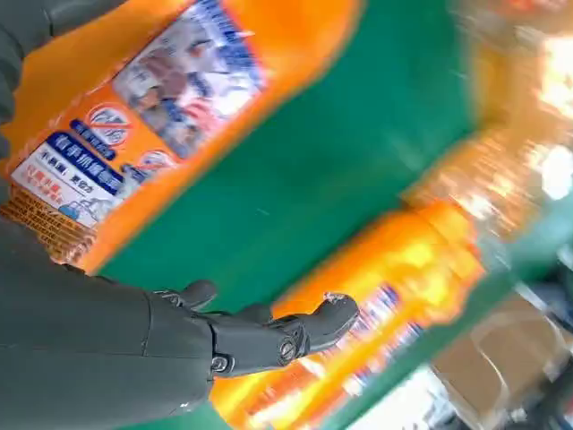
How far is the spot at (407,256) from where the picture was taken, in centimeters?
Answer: 34.5 cm
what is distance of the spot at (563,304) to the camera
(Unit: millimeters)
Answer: 696 mm
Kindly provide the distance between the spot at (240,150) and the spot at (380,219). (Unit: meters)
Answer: 0.176 m
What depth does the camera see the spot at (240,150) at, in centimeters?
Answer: 24.9 cm
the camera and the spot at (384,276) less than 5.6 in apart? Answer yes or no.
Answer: No
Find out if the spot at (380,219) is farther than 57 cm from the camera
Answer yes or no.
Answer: No
